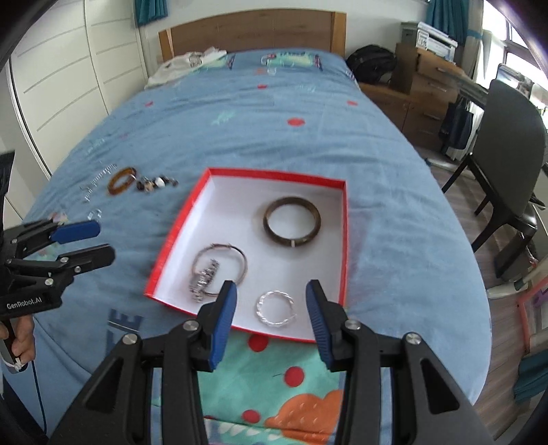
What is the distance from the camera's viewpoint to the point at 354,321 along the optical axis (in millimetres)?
76

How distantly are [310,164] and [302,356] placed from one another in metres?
0.302

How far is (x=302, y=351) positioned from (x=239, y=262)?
4.98 inches

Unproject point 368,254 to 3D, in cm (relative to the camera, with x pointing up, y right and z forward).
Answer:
(-2.9, 12.0, 23.9)

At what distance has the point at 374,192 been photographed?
30.2 centimetres

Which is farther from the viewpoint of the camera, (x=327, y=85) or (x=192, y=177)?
(x=327, y=85)

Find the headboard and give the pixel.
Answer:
(253, 30)

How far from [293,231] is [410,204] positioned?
205mm

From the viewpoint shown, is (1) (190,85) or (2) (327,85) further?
(1) (190,85)

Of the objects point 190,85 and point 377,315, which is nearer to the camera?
point 377,315

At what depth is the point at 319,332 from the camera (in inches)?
3.30

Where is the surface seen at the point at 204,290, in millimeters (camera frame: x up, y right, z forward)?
(-70, -77, 230)

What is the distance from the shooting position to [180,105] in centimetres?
62.2

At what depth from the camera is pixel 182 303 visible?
221 mm

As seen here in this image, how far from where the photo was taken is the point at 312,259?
24.4 cm

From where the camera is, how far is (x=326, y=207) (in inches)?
11.19

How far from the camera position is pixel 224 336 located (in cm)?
8.2

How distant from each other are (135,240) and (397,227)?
0.384m
